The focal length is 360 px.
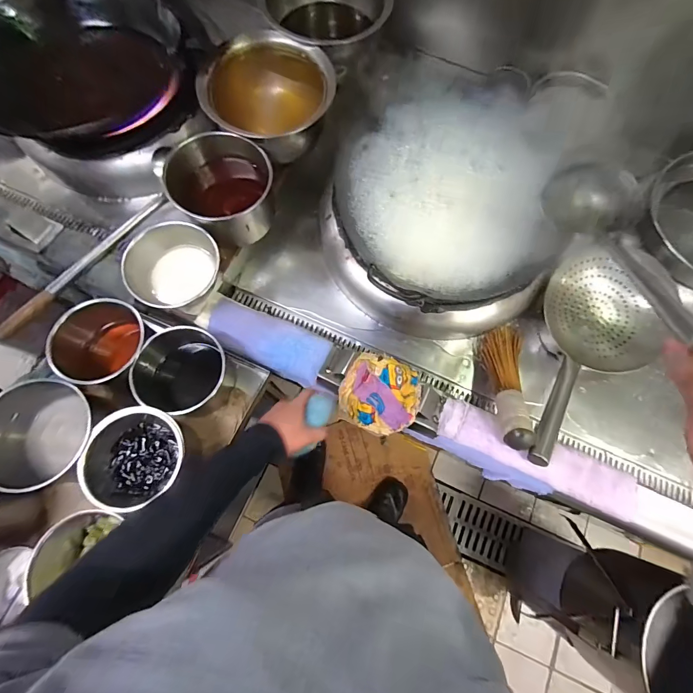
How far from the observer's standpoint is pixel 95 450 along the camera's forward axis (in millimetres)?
602

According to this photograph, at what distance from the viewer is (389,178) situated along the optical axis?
65.5 centimetres

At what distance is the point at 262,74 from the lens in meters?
0.764

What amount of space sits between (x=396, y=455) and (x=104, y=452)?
3.349ft

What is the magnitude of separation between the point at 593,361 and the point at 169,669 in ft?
2.587

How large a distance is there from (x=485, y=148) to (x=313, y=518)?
2.265ft

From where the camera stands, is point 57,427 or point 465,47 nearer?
point 57,427

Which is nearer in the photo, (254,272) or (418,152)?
(418,152)

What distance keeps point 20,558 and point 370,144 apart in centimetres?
92.2

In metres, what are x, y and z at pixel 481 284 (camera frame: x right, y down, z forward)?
(0.239, -0.110, 0.614)

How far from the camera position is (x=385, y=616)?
0.263 m

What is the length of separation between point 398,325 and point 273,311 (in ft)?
0.918

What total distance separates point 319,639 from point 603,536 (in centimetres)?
148.8

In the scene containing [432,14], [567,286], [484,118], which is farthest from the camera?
[432,14]

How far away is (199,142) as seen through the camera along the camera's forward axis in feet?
2.282

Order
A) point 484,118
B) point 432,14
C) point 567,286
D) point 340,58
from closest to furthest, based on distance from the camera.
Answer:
1. point 484,118
2. point 567,286
3. point 340,58
4. point 432,14

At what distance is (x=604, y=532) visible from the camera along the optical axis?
125.0 centimetres

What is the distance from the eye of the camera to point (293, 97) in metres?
0.816

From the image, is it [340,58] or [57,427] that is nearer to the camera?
[57,427]

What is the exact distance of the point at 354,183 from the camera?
65.5 centimetres

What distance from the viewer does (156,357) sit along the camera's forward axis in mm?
693

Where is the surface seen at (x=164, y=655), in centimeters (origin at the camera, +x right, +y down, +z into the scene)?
(-9.0, 15.4, 18.5)

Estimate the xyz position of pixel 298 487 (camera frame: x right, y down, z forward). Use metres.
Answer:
(-0.177, 0.536, 1.379)
